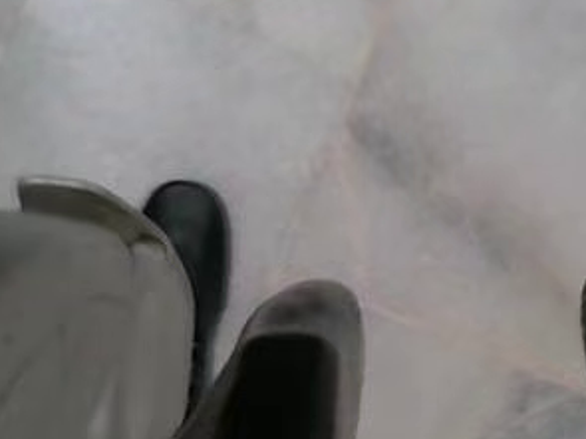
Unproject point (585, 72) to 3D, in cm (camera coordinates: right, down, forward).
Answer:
(21.6, -10.9, 59.0)

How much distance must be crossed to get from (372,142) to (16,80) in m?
0.261

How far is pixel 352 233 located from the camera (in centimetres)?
60.6

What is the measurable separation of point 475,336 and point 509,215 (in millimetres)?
98

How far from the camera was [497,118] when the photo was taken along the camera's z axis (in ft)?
1.954

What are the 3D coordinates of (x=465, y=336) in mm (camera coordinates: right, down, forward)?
(135, 91, 616)

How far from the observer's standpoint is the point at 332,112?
0.597m

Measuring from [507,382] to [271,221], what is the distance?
0.742 ft

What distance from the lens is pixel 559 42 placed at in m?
0.589

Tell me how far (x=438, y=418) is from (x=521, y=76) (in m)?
0.271

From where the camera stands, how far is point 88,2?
1.941 feet

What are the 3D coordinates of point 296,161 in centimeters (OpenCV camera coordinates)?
(0.3, -4.2, 60.1)

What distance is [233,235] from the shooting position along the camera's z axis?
607 millimetres

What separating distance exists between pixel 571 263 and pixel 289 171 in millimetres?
227

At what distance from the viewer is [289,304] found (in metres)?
0.097

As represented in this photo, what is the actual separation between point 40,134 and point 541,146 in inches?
14.53

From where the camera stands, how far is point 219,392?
7.6 centimetres

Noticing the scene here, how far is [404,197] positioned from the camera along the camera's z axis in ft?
1.978
